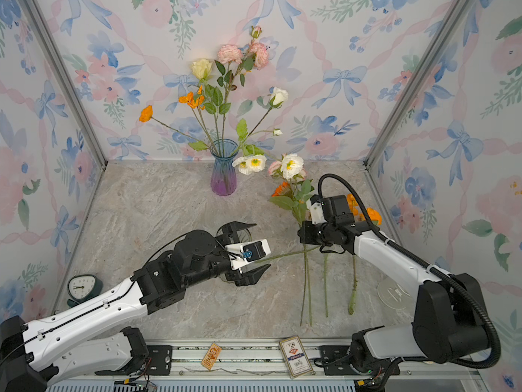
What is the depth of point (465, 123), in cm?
79.2
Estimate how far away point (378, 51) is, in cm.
90.3
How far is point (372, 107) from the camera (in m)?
1.063
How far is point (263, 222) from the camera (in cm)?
104.4
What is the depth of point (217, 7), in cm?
81.3
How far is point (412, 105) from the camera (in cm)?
100.3
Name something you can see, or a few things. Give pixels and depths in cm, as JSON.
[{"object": "white rose bud stem", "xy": [278, 96], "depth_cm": 83.6}, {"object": "blue purple glass vase", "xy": [224, 174], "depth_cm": 104.7}, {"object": "pink rose stem", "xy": [232, 64], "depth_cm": 90.5}, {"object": "yellow rose stem", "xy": [202, 69], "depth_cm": 89.3}, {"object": "small orange tag", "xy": [213, 353], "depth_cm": 75.9}, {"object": "playing card box", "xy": [297, 361], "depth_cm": 74.1}]
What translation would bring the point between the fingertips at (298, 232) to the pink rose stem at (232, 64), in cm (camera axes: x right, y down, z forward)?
-21.7, -54.6, -0.4
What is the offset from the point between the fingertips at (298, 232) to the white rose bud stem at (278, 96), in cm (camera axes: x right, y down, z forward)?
-8.0, -42.0, -7.3
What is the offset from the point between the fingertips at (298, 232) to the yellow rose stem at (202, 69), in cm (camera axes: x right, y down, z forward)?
-31.3, -52.5, -1.6
